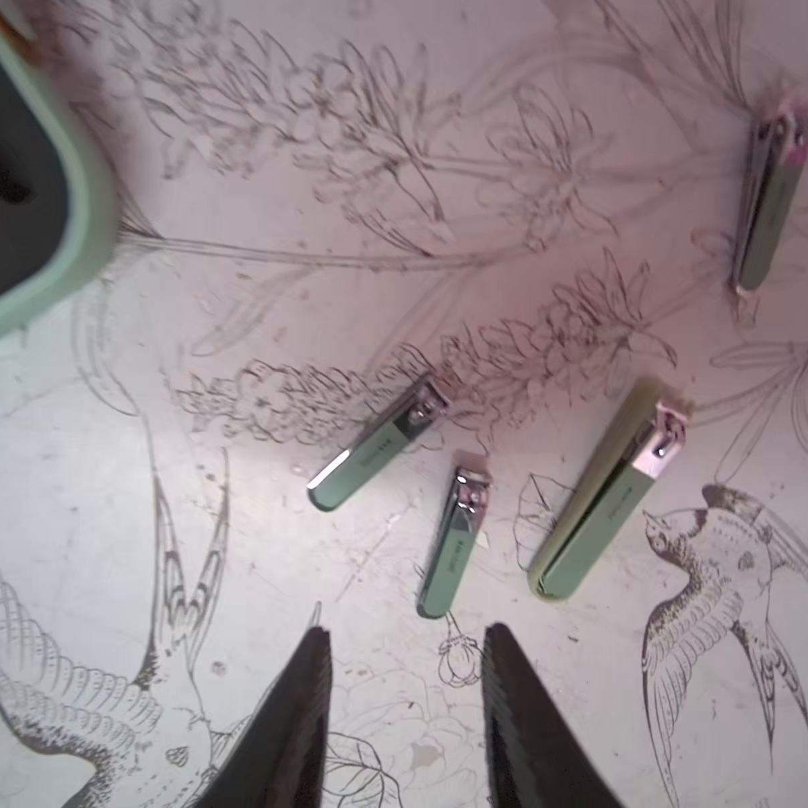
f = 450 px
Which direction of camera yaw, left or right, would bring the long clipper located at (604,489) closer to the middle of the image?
right
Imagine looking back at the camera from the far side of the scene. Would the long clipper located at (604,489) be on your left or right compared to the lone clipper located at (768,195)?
right
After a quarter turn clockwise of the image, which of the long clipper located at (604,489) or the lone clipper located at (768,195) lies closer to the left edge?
the long clipper
